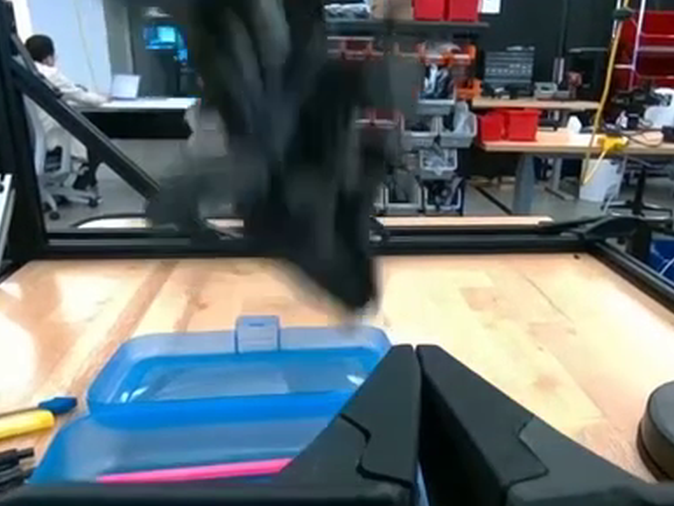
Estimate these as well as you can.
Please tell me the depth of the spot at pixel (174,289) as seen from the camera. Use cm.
Roughly 60.6 centimetres from the viewpoint.

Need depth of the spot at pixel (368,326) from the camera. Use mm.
Approximately 517 millimetres.

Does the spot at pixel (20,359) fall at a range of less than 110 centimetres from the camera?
yes

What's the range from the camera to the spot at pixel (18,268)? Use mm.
Roughly 661 millimetres.

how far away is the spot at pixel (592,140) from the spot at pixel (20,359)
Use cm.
The distance is about 206.4 centimetres.

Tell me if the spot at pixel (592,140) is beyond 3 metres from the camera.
no

